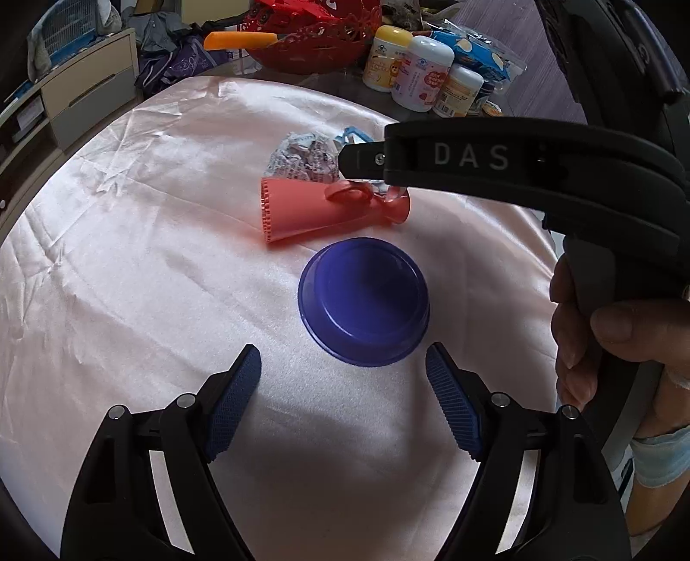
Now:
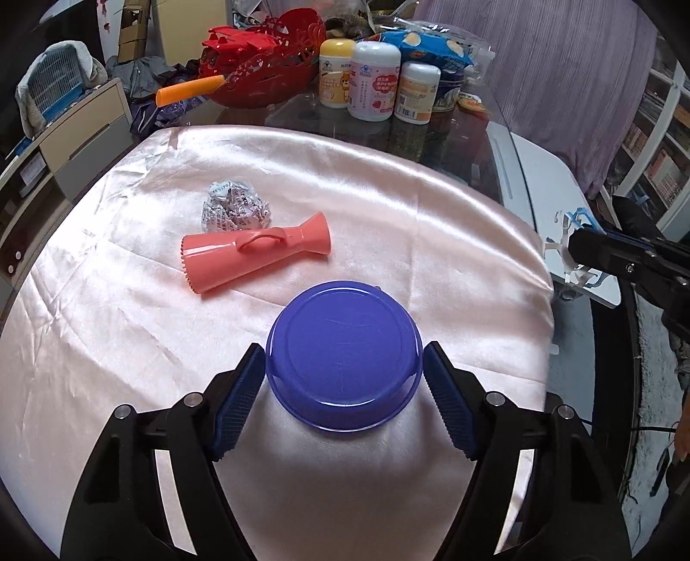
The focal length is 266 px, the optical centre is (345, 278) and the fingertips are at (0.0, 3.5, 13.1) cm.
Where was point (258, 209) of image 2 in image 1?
[335, 168]
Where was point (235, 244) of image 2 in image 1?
[324, 193]
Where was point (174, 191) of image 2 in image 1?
[222, 137]
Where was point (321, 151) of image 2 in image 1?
[383, 129]
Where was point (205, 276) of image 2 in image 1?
[285, 223]
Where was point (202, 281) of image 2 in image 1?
[279, 227]
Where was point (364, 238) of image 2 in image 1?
[425, 217]
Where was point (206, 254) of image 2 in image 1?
[295, 202]
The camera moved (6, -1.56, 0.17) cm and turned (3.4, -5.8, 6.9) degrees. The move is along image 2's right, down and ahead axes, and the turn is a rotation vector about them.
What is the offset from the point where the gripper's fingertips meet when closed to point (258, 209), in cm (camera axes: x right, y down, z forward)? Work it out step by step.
Same point in image 1: (335, 168)
Lens distortion: small
Corrected for the turn = (335, 168) rotated by (-3.4, 5.8, -6.9) degrees = (350, 186)
Shift in x = 350 - 258 = 92 px
Pixels from centre = 350 - 345 = 5 px
Depth = (focal length × move right - pixels from centre × move ahead) / shift = (266 × 6 - 5 × 0.17) / 92 = (1596 - 0.85) / 92 = 1595.15 / 92 = 17.3 cm
Right of the camera ≈ -6.1 cm
Down from the camera ≈ -4.8 cm
Offset = (right, down, depth) - fingertips = (-6.1, -4.8, 17.3) - (0.0, 3.5, 13.1) = (-6.1, -8.3, 4.2) cm
Would closing now pinch that exact spot? no
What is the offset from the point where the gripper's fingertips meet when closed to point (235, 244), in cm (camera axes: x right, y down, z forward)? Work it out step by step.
Same point in image 1: (324, 193)
Lens distortion: small
Corrected for the turn = (324, 193) rotated by (-3.4, 5.8, -6.9) degrees = (342, 212)
Shift in x = 342 - 235 = 107 px
Pixels from centre = 342 - 345 = -3 px
Depth = (focal length × move right - pixels from centre × move ahead) / shift = (266 × 6 - (-3) × 0.17) / 107 = (1596 - (-0.51)) / 107 = 1596.51 / 107 = 14.9 cm
Right of the camera ≈ -6.7 cm
Down from the camera ≈ -2.0 cm
Offset = (right, down, depth) - fingertips = (-6.7, -2.0, 14.9) - (0.0, 3.5, 13.1) = (-6.7, -5.5, 1.8) cm
Would closing now pinch that exact spot? no
